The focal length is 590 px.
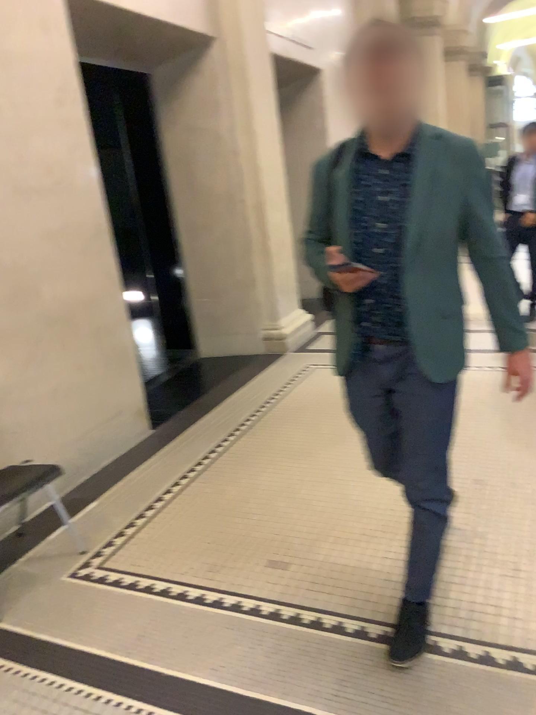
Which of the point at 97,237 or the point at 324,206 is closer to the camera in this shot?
the point at 324,206

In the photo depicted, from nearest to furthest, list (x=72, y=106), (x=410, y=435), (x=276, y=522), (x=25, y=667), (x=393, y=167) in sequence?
(x=393, y=167), (x=410, y=435), (x=25, y=667), (x=276, y=522), (x=72, y=106)

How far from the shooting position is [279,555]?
8.15 ft

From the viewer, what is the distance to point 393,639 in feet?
6.36

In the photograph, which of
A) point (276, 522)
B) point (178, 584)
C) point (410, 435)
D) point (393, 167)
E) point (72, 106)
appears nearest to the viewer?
point (393, 167)

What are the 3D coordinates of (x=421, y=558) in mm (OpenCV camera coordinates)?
(503, 670, 1958)

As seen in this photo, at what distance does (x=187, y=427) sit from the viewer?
4.01 m

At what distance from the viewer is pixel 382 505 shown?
2748mm

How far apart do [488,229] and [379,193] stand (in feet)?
1.14

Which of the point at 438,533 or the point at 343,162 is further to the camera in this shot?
the point at 438,533

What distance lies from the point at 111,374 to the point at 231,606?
6.22 ft

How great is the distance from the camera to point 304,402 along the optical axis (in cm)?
420

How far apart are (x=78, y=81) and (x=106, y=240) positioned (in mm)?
906

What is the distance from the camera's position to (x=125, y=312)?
3.94 metres

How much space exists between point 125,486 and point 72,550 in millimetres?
576

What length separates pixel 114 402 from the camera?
147 inches

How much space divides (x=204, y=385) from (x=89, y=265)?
5.31 ft

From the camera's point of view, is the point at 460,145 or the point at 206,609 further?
the point at 206,609

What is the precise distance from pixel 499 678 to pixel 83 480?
2435 millimetres

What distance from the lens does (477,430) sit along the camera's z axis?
3.28 metres

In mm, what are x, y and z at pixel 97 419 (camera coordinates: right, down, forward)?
(-1036, 384, 3588)

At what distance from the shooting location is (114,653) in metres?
2.07

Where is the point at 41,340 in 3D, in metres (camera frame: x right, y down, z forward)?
(-1.22, -0.08, 3.19)
